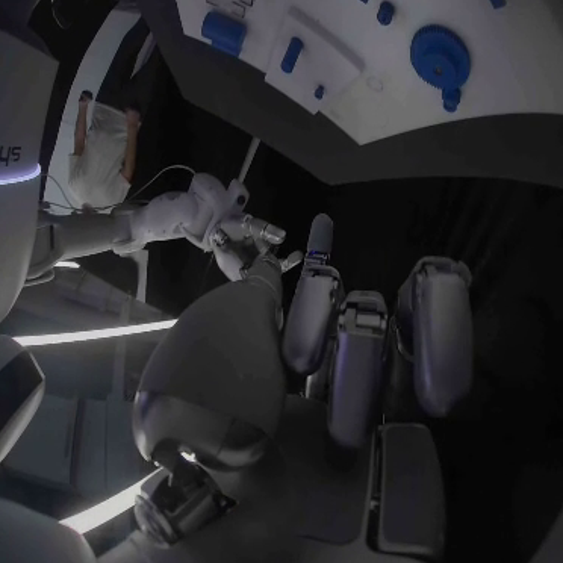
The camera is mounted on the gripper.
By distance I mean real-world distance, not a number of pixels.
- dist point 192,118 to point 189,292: 853 mm.
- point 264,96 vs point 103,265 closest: Point 264,96.
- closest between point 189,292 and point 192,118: Point 192,118.
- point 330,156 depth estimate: 472 mm.
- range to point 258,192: 1134 mm.
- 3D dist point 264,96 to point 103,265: 1220 mm.
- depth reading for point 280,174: 1052 mm.
